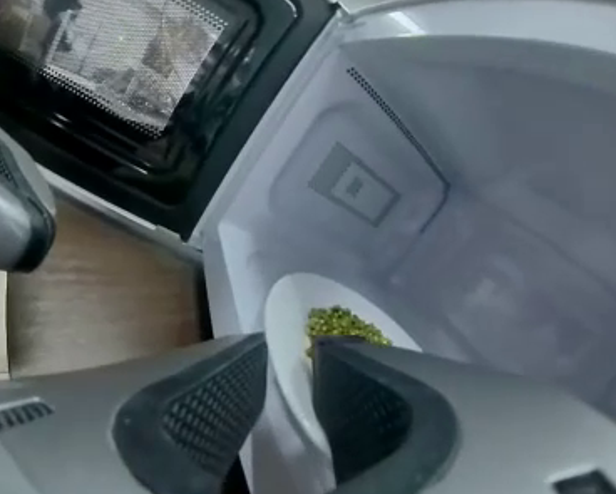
Pick the farther one: the spot at [206, 84] or the spot at [362, 99]. Tell me briefly.

That's the spot at [362, 99].

Which is closer to the camera if you compare the spot at [148, 154] and the spot at [409, 173]? Tell me briefly.

The closer one is the spot at [148, 154].

Camera-to-spot at [141, 180] range, in mm? No need to be exact. Tell me briefly.

174 mm or so.

Compute the depth of the spot at [159, 322] in camera coordinates. (in mm) No need to be exact. Tell me briefly.

About 156 mm from the camera.

Distance of the spot at [256, 313] from the lens, in mm? No need to be exact. Tell me briefly.

The camera is 149 mm from the spot at [256, 313].

Measure the spot at [409, 173] to the spot at [141, 180], straight line. (in mm) No need to be exact. Tell me briefly.

The distance is about 279 mm.

